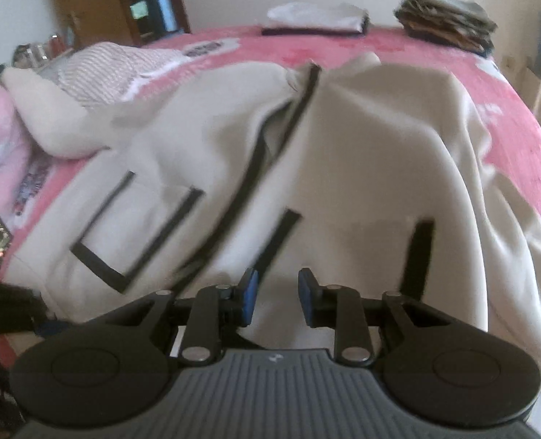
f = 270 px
How much farther than the striped garment at x=100, y=71 is the spot at pixel x=252, y=21 from the camera?
(a) 54.2 cm
(b) 97.5 cm
(c) 16.7 cm
(d) 30.1 cm
-> b
Which of the spot at pixel x=187, y=222 and the spot at pixel x=124, y=32 is the camera farther from?
(a) the spot at pixel x=187, y=222
(b) the spot at pixel x=124, y=32
-> b
depth from camera for the spot at pixel x=402, y=215
(a) 8.5 cm
(b) 16.0 cm
-> b
